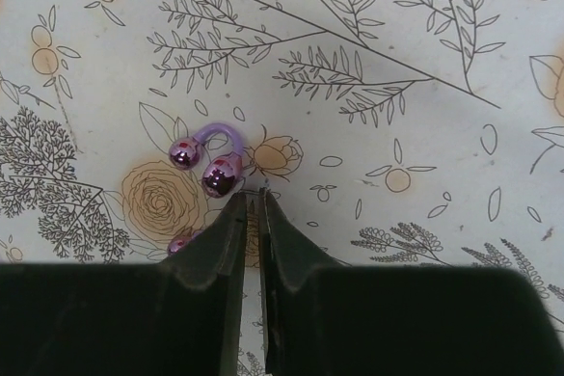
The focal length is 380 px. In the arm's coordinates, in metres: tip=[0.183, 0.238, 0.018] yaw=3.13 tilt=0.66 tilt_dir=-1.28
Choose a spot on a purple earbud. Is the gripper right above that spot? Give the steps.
Purple earbud: pixel (220, 176)
Spot straight below the gripper: (253, 199)
Offset right in the picture ≈ -0.010 m
Offset up in the picture ≈ 0.013 m
Picture right, in the arm's axes = (cos(yaw), sin(yaw)) = (cos(3.13), sin(3.13)) = (-1.000, 0.012)
Picture up, in the arm's axes = (-sin(yaw), cos(yaw)) = (-0.012, -1.000)
Move = offset right × picture right + offset up × picture up = -0.010 × (-1.000, 0.012) + 0.013 × (-0.012, -1.000) = (0.010, -0.013) m
Goal = tip + move = (0.183, 0.238) + (0.010, -0.013) = (0.193, 0.225) m
Length of the move = √(0.010² + (-0.013)²) = 0.016 m
Lined up (within 0.02 m)? 0.016 < 0.02, so yes
